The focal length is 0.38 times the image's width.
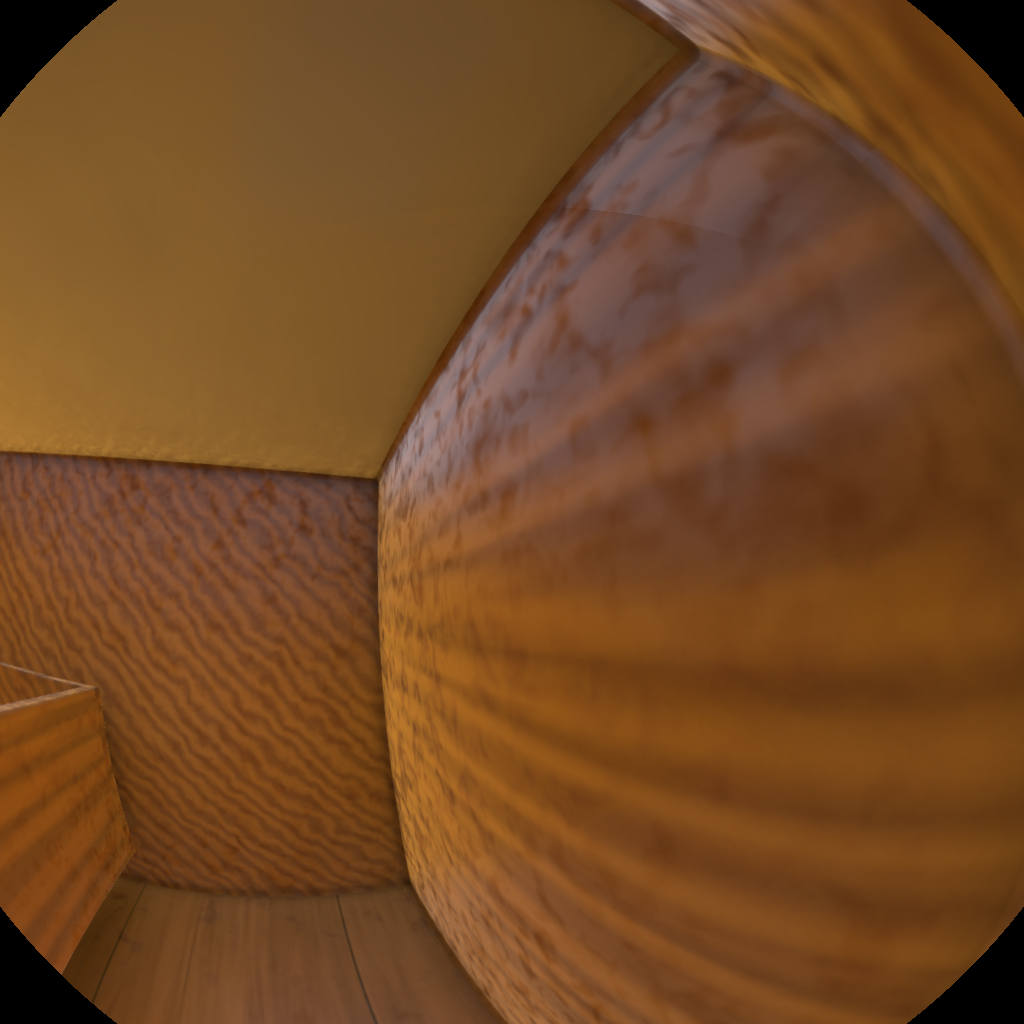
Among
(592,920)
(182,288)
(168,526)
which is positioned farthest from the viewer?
(168,526)

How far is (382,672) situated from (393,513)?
0.300 metres

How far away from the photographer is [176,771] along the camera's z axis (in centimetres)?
39.9

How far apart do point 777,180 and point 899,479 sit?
122 millimetres

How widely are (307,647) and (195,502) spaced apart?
0.347 m

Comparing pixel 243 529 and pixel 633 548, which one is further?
pixel 243 529

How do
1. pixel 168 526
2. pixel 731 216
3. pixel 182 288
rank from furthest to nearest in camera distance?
pixel 168 526
pixel 182 288
pixel 731 216

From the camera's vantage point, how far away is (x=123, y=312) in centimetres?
21.7

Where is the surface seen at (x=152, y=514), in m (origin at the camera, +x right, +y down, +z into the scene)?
(-0.670, 0.005, 0.508)

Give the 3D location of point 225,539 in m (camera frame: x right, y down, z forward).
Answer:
(-0.523, 0.050, 0.577)

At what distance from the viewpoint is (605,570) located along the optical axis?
0.572ft

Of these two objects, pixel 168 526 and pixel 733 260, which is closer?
pixel 733 260

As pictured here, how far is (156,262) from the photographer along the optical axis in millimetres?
187

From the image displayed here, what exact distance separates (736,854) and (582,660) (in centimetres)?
11.9

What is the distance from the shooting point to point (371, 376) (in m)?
0.428

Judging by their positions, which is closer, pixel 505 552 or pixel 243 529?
pixel 505 552

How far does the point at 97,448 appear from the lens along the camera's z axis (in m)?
0.425

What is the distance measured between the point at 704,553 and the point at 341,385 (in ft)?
1.481

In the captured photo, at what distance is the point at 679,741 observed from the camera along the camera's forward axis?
124mm

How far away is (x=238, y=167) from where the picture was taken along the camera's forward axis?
0.476 ft

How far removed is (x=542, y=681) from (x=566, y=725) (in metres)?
0.031

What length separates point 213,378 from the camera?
365 millimetres

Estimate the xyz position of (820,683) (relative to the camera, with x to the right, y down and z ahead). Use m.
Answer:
(0.092, 0.051, 0.082)
